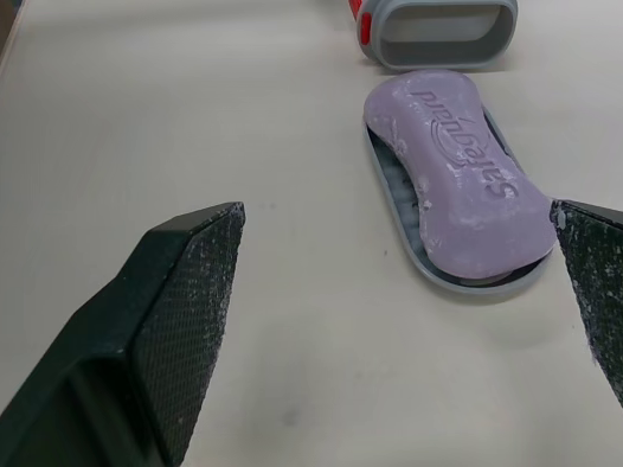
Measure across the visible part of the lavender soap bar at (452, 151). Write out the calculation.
Actual size ≈ 8.6 cm
Edges: (415, 73), (510, 272)
Size in pixels = √((510 - 415)² + (272 - 73)²) = 221 px
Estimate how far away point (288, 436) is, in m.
0.131
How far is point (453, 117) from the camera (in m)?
0.175
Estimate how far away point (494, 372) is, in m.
0.144
